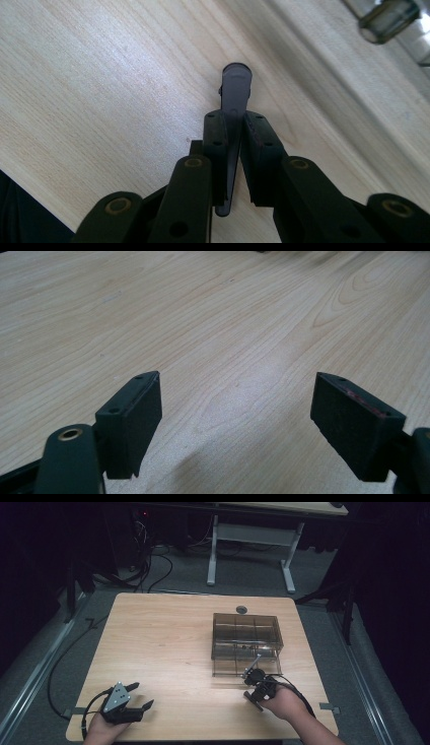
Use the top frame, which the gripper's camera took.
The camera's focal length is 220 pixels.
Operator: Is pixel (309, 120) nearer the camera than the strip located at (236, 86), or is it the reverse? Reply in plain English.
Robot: Of the strip located at (236, 86) and pixel (309, 120), the one nearer the lens is the strip located at (236, 86).
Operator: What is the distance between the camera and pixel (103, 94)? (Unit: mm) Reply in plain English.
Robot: Along the camera's viewing axis, pixel (103, 94) is 115 millimetres out.
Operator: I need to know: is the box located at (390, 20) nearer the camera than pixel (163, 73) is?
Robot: Yes
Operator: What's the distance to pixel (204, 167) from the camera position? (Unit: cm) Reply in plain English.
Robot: Pixel (204, 167) lies at roughly 6.9 centimetres from the camera.
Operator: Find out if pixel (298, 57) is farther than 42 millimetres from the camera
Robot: Yes
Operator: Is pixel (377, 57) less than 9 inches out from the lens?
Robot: Yes
